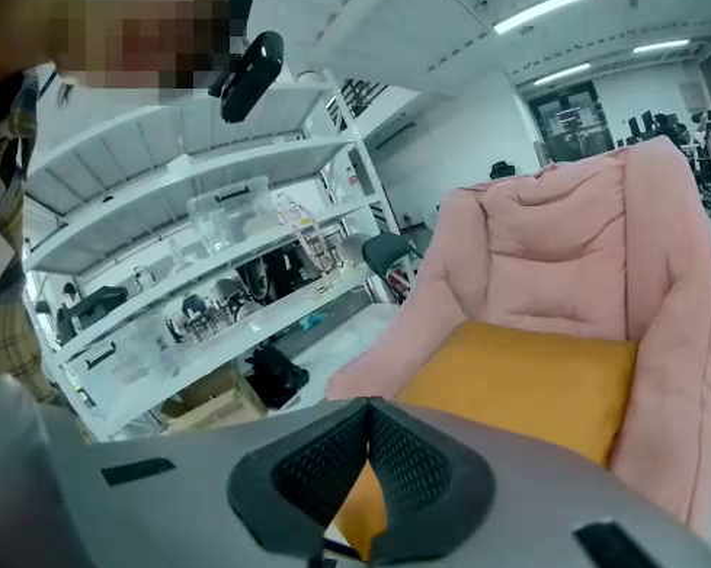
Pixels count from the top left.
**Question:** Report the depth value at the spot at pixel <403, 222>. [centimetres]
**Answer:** It's about 540.1 cm away.

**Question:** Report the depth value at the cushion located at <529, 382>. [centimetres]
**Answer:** It's about 26.6 cm away.

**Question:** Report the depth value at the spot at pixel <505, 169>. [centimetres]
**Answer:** It's about 328.8 cm away.

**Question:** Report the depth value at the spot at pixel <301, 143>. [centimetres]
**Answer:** It's about 109.4 cm away.

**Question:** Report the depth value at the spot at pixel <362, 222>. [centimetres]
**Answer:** It's about 182.5 cm away.

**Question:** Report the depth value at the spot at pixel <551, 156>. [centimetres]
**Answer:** It's about 359.4 cm away.

